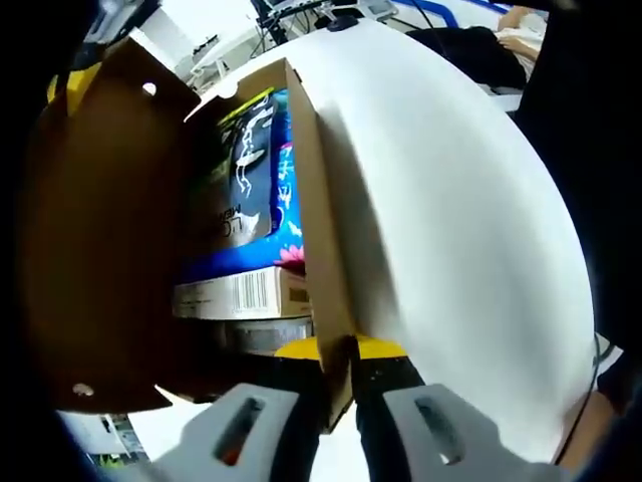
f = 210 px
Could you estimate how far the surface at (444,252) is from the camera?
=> Approximately 151 mm.
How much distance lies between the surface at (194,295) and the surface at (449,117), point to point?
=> 305 mm
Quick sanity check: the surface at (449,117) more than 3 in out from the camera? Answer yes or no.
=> Yes.
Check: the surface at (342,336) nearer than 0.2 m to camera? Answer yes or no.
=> Yes.
